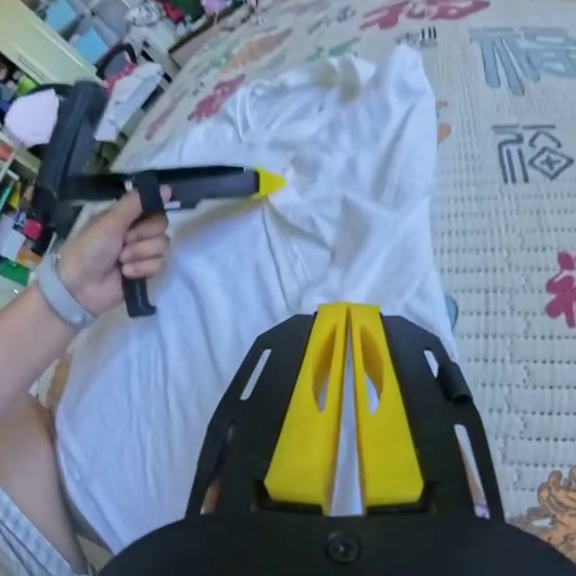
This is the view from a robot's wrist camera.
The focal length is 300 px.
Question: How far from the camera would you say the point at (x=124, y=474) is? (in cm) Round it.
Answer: 27 centimeters

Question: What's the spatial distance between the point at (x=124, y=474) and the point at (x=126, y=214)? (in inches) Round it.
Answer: 10 inches

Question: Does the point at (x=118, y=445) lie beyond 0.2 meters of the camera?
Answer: yes

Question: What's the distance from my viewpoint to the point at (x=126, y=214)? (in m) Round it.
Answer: 0.24 meters

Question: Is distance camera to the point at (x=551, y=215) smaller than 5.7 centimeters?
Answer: no

